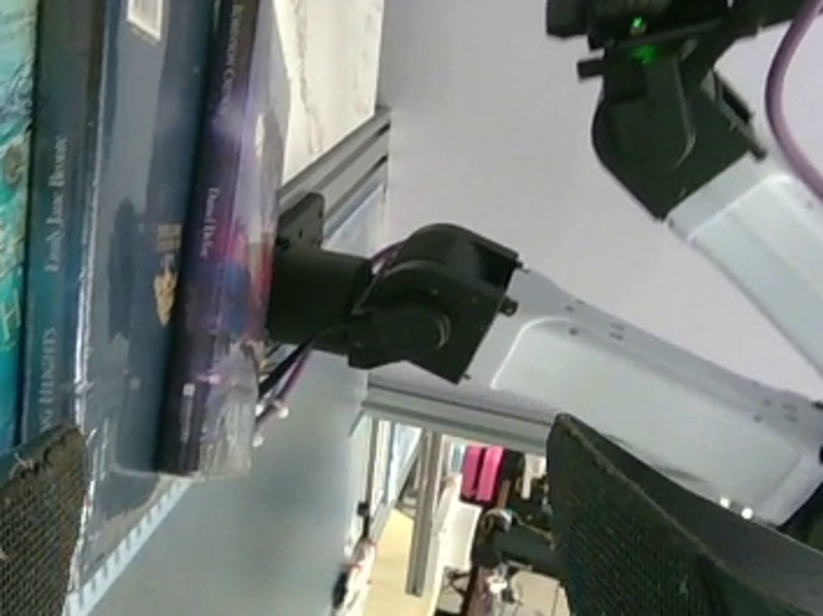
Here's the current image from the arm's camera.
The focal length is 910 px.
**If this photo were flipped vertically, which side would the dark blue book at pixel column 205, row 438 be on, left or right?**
left

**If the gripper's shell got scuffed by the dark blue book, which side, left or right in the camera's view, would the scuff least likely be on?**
right

